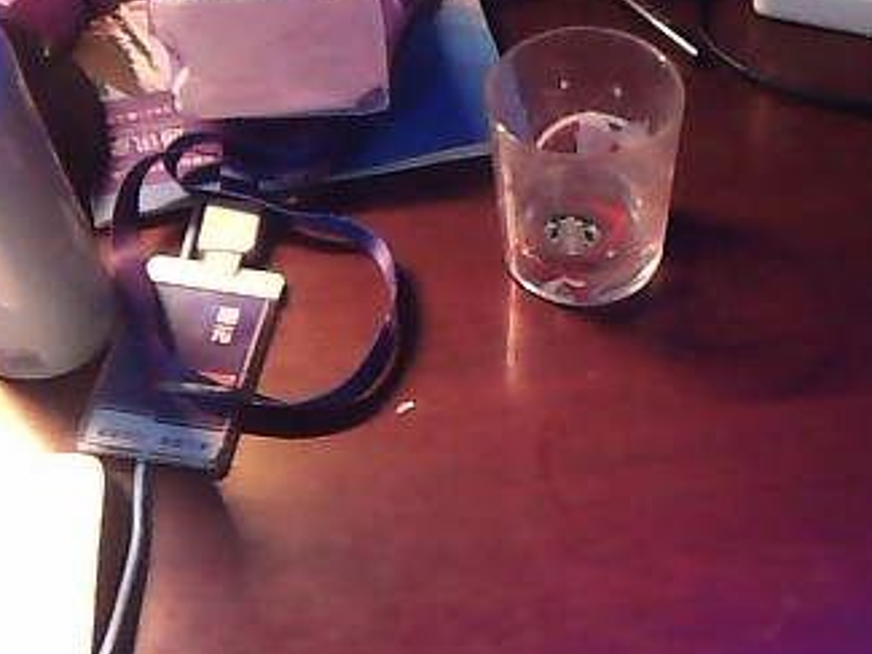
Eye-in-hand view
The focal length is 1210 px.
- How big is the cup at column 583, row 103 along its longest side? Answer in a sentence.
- The length of the cup at column 583, row 103 is about 11.4 centimeters.
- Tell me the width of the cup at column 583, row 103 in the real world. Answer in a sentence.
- Edge to edge, the cup at column 583, row 103 spans 7.1 centimeters.
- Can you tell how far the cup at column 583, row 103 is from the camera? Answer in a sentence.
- As far as I can tell, the cup at column 583, row 103 is 51.9 centimeters from the camera.
